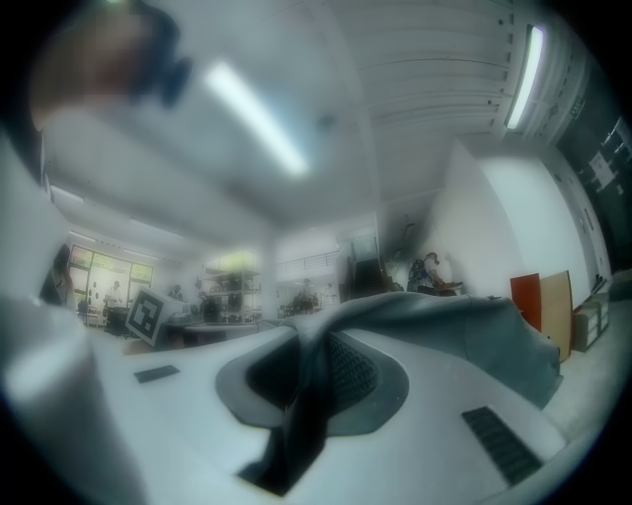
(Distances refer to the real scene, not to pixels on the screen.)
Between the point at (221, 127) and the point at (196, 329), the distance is 1.93 meters.
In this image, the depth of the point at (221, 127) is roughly 1.15 meters.
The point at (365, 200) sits 2.59 meters from the camera.
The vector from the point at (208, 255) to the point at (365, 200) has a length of 4.77 meters.
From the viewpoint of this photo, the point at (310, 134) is 1.43 meters away.
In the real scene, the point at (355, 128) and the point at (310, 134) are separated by 0.51 meters, point to point.
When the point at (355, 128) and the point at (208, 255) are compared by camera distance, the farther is the point at (208, 255).
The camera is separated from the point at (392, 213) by 3.21 meters.
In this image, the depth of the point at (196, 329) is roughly 0.15 meters.
